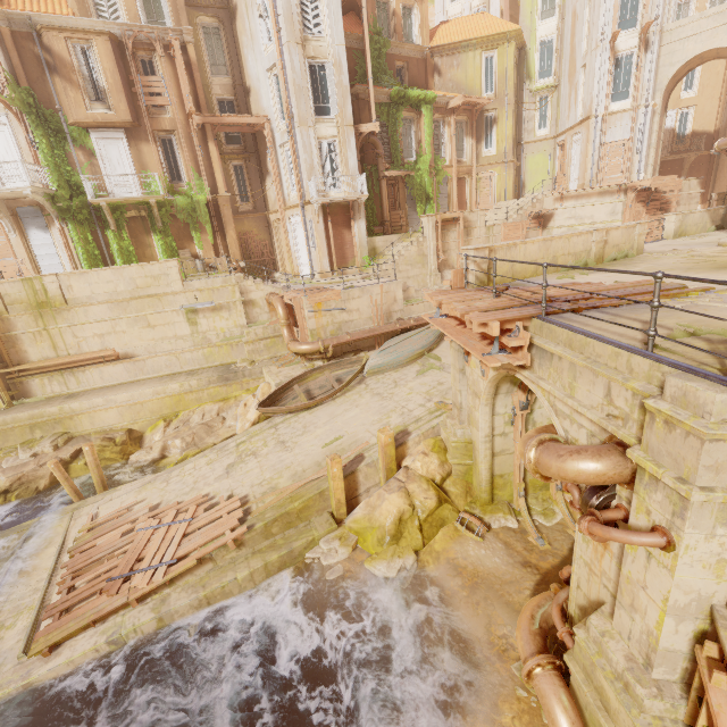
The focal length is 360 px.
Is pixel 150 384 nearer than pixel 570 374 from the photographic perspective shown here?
No

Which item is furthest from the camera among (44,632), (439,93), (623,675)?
(439,93)

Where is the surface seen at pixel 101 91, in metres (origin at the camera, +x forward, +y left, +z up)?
(19.27, 13.88, 14.42)

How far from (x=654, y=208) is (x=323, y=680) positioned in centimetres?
3267

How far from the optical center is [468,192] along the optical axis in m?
30.2

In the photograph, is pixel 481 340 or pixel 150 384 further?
pixel 150 384

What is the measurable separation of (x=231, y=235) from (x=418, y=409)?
1772 centimetres

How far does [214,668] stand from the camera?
8.75 m

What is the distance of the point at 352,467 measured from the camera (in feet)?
37.9

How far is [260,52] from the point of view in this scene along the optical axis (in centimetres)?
2128

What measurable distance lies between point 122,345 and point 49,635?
42.6ft

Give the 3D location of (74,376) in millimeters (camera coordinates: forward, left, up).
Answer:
(17953, 14278, -645)

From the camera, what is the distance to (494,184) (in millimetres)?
30031

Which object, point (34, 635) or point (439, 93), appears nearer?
point (34, 635)

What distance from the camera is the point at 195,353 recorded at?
63.2 feet

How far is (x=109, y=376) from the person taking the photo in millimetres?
18391

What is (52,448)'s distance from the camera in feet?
52.1

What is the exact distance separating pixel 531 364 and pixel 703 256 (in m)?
9.53

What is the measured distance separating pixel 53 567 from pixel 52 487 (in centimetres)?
612

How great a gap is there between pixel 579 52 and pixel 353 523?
34.5 m

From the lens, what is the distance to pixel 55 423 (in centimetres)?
1661

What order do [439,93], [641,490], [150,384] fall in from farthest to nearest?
[439,93] > [150,384] > [641,490]

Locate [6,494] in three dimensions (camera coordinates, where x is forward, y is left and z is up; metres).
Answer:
(14.74, 14.49, -5.32)
